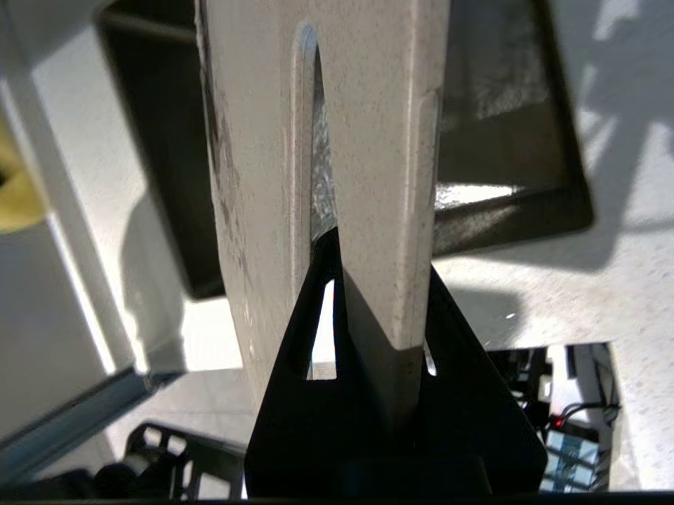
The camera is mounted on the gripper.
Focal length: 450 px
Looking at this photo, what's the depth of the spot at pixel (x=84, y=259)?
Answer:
Roughly 0.680m
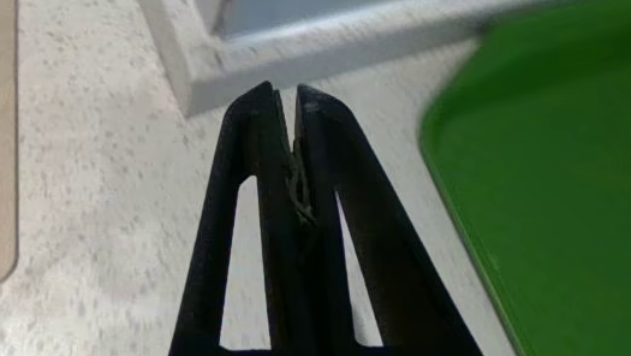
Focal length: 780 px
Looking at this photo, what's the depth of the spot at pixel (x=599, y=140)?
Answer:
Roughly 0.456m
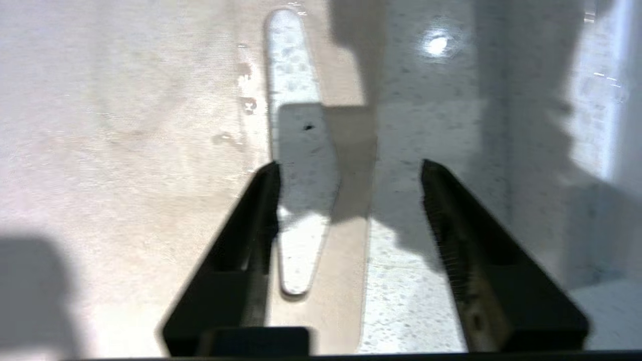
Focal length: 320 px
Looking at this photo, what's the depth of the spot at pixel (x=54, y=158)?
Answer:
Roughly 0.154m
